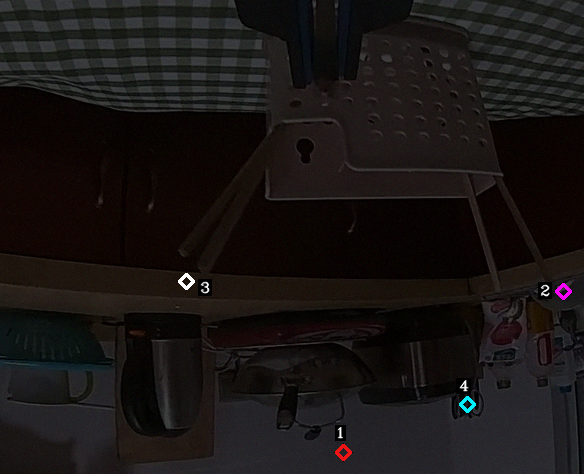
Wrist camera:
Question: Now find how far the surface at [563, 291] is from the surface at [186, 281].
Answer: 82.5 centimeters

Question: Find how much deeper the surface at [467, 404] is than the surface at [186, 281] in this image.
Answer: 58.9 centimeters

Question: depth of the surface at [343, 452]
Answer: 137.8 centimeters

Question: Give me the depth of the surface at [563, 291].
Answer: 96.6 centimeters

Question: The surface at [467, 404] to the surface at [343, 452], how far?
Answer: 41.0 centimeters

